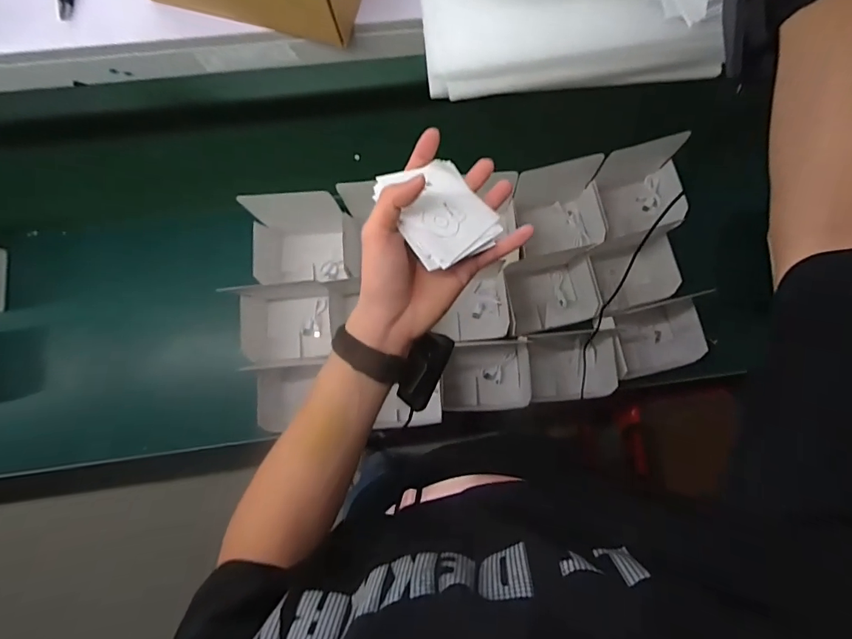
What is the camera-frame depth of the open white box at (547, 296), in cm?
84.5
